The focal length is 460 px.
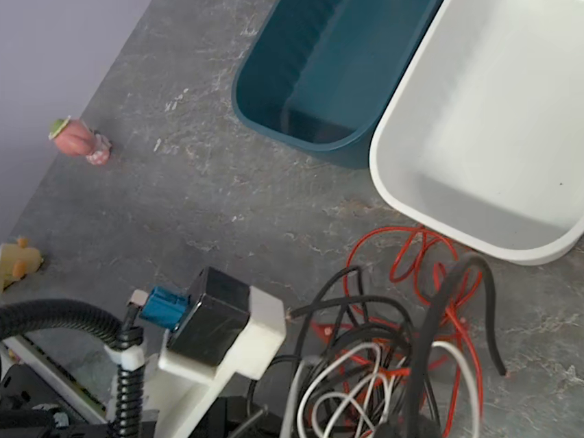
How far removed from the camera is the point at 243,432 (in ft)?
0.867

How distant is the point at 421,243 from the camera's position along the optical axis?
359 millimetres

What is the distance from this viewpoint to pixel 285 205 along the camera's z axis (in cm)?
44.9

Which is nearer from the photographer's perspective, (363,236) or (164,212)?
(363,236)

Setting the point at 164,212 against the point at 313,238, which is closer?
the point at 313,238

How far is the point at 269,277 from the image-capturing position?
0.433 metres

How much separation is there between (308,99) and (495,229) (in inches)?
9.13

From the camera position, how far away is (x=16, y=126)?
691 mm

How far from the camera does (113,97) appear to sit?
664 millimetres

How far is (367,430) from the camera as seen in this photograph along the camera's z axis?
0.997 feet

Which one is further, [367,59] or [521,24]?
[367,59]

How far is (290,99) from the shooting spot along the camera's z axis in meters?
0.478

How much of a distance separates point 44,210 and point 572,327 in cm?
61.4

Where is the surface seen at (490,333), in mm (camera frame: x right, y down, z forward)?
(142, 77, 310)

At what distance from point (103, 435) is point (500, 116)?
326mm

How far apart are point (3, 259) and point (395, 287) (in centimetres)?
44.5

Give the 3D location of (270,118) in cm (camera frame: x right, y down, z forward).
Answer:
(-1.6, -9.3, 46.3)
